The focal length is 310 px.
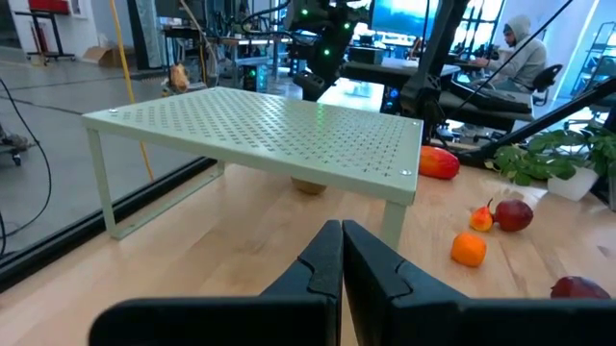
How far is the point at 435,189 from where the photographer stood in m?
0.572

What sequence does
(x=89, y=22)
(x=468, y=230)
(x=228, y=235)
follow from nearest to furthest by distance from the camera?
(x=228, y=235), (x=468, y=230), (x=89, y=22)

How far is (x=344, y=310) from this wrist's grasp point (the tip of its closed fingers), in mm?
224

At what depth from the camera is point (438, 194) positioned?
55.7cm

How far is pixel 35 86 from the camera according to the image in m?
4.077

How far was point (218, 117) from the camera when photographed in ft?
1.094

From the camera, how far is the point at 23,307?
27.7cm

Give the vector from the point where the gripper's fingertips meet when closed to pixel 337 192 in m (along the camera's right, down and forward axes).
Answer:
(0.035, 0.009, 0.419)

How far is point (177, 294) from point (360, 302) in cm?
27.9

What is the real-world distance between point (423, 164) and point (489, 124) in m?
0.574

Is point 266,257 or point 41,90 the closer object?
point 266,257

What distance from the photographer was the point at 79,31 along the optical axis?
16.347 feet

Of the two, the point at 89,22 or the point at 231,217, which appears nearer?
the point at 231,217

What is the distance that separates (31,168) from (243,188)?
259.7 centimetres

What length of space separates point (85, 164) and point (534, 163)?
2.831 meters

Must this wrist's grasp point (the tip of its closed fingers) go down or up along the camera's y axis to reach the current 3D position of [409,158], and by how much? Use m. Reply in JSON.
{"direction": "up", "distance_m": 0.035}

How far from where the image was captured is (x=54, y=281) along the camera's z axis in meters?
0.307

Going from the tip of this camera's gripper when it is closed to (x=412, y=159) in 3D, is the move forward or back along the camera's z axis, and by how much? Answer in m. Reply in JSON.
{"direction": "forward", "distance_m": 0.162}

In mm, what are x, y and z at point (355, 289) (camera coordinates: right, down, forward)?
(12, 31, 84)

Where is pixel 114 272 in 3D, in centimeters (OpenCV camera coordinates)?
(-20.6, 10.1, 32.4)

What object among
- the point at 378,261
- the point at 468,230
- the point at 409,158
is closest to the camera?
the point at 378,261

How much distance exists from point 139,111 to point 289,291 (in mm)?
331

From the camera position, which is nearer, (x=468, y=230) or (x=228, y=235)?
(x=228, y=235)

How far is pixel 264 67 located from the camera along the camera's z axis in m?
4.270

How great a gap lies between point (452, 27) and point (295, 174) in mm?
592

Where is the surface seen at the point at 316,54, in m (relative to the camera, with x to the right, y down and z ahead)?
(0.011, -0.231, 0.589)

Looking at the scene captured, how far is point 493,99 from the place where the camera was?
3.303 ft
